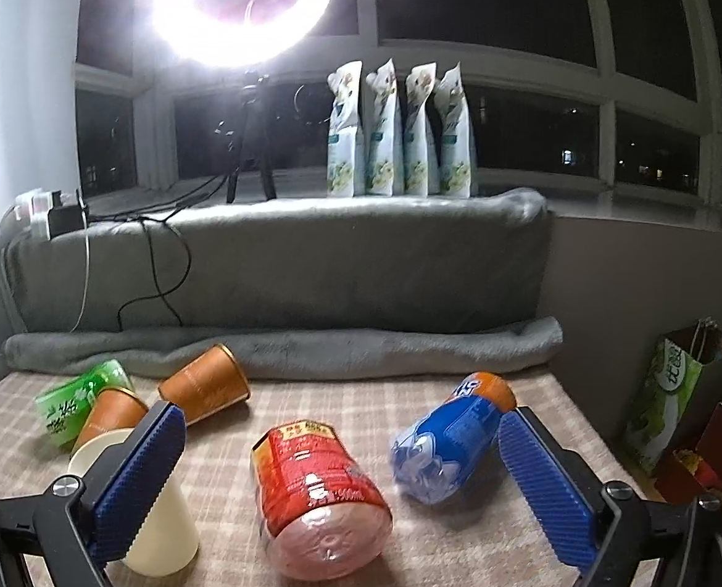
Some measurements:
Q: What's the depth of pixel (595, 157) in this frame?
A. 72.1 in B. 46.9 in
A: B
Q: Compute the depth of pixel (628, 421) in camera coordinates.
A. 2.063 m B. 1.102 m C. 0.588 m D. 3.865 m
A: C
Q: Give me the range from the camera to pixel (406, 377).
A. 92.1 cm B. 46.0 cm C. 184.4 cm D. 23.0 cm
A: B
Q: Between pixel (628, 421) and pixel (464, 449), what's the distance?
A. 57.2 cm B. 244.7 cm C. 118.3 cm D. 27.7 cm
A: A
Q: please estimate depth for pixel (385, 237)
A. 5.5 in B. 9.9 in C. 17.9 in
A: C
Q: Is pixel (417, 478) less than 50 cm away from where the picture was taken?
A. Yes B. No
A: A
